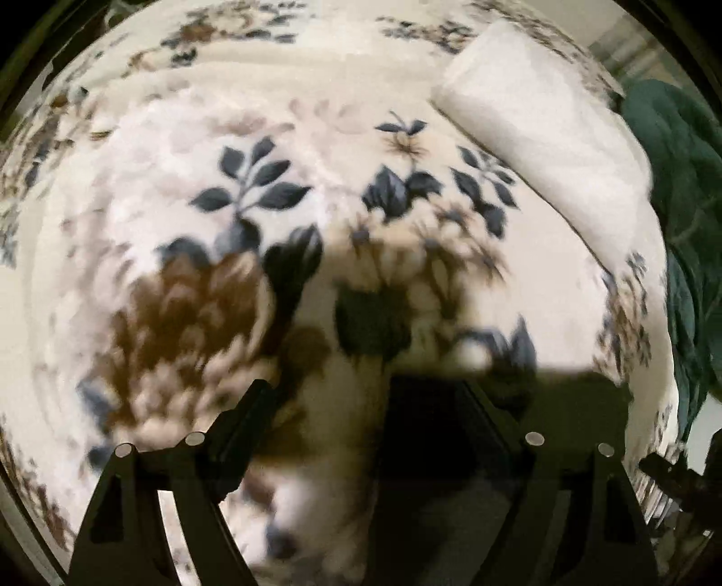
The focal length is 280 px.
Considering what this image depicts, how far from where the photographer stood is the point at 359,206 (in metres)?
0.161

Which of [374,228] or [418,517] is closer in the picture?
[418,517]

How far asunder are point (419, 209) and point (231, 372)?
14.8 cm

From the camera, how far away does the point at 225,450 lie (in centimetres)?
7.0

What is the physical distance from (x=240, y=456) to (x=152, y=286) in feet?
0.352

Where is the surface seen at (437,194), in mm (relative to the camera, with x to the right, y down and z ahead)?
(49, -77, 176)

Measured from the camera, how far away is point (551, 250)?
0.195 metres

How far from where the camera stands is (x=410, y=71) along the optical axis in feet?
0.608

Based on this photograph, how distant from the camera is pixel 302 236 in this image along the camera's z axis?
0.488ft

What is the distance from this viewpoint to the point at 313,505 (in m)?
0.106

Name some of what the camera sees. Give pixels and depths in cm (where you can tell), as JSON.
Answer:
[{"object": "white pillow", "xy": [541, 126], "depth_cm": 16.3}, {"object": "floral blanket", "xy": [270, 194], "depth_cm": 14.8}, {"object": "dark green garment", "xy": [683, 218]}]

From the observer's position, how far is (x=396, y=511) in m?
0.116

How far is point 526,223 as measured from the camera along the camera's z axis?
0.196 meters

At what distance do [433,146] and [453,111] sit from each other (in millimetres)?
43

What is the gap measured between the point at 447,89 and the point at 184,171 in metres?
0.210

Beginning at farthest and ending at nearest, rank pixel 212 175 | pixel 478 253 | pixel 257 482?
1. pixel 478 253
2. pixel 212 175
3. pixel 257 482

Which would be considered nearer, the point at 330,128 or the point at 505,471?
the point at 505,471

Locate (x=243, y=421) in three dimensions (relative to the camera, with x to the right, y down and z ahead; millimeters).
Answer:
(-42, 40, 82)
